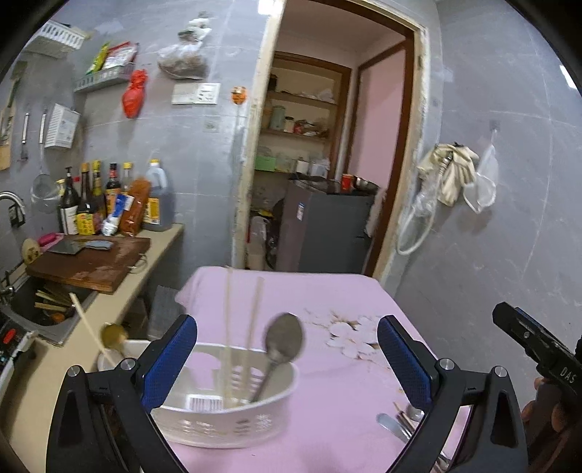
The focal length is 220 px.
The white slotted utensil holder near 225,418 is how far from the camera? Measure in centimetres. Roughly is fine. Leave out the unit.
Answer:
15
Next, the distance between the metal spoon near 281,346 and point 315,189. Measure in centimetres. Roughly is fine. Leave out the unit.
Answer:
120
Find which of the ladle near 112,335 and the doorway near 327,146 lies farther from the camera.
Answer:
doorway
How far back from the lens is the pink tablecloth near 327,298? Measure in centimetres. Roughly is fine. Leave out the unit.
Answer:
52
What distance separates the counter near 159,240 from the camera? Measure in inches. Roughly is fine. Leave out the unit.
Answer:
25
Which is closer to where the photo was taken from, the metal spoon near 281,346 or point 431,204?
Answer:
metal spoon near 281,346
